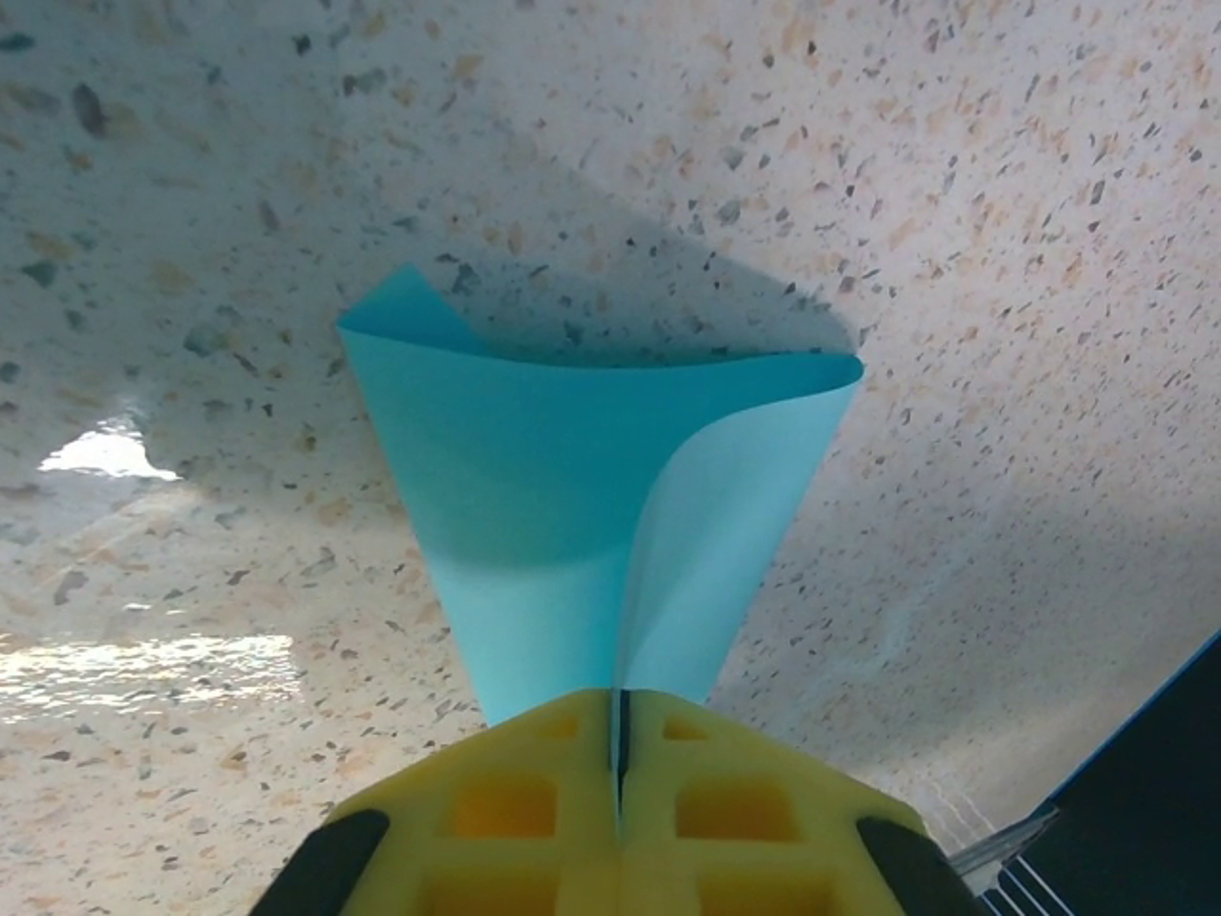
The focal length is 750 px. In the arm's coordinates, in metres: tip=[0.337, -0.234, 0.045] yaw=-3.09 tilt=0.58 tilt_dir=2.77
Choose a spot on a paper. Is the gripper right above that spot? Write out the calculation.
Paper: at (600, 510)
Spot straight below the gripper: (517, 567)
Offset right in the picture ≈ 0.014 m
Offset up in the picture ≈ 0.005 m
Picture right, in the arm's axes = (cos(yaw), sin(yaw)) = (cos(-3.09), sin(-3.09)) = (-0.999, -0.052)
Picture up, in the arm's axes = (-sin(yaw), cos(yaw)) = (0.052, -0.999)
Move = offset right × picture right + offset up × picture up = 0.014 × (-0.999, -0.052) + 0.005 × (0.052, -0.999) = (-0.014, -0.006) m
Target = tip + move = (0.337, -0.234) + (-0.014, -0.006) = (0.323, -0.240) m
Distance to move = √((-0.014)² + (-0.006)²) = 0.015 m
Lined up (within 0.02 m)? 0.015 < 0.02, so yes
